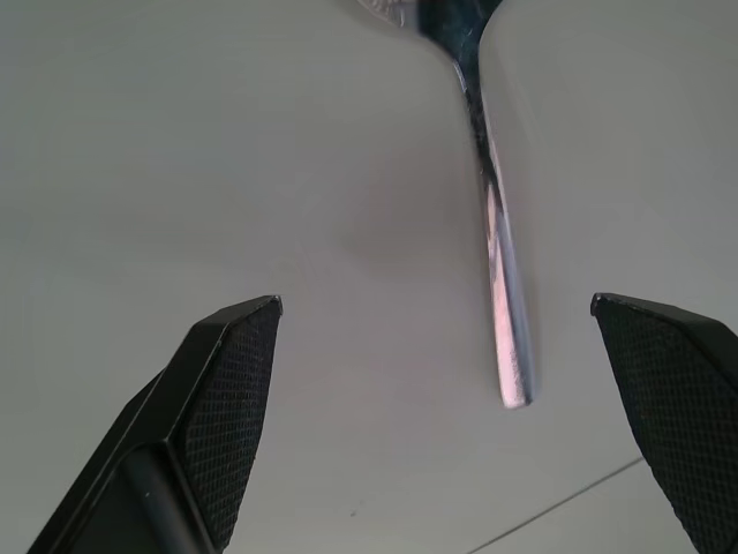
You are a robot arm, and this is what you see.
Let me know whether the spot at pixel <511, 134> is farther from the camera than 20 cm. no
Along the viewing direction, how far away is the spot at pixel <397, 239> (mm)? 133 mm
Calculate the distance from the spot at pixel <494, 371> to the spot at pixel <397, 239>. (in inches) 2.7 in
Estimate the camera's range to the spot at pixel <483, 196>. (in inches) 5.1 in
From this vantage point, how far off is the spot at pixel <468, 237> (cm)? 13.5 cm
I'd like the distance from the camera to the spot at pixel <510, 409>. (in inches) 7.1 in
